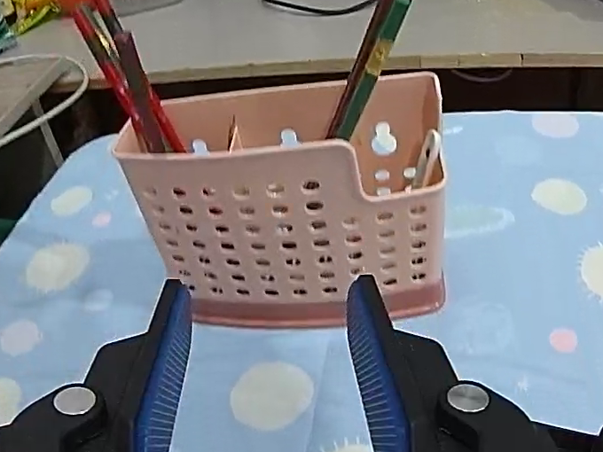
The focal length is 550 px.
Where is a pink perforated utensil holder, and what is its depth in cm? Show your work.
Pixel: (267, 219)
Opposite edges: (147, 224), (444, 191)
Size in the image = sqrt((444 - 147)**2 + (224 - 191)**2) = 299 px
Actual size ~ 17.6 cm
Distance from the camera = focal length * actual size / size in the image = 550 * 17.6 / 299 = 32.4 cm
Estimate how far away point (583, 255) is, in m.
0.348
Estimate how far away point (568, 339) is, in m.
0.296
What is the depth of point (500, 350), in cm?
30.5
